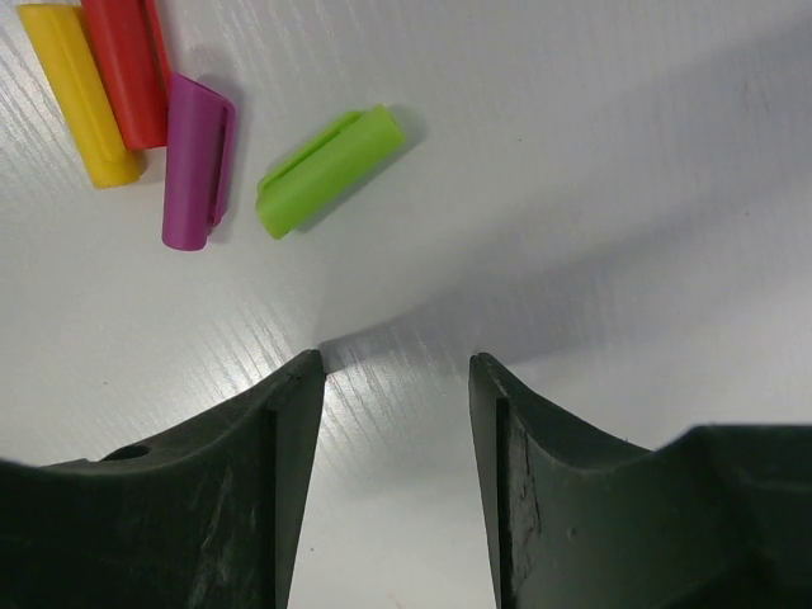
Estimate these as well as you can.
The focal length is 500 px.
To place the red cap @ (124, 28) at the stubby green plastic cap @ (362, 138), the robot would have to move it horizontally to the right in the image.
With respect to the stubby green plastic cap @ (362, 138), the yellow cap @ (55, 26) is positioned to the left in the frame.
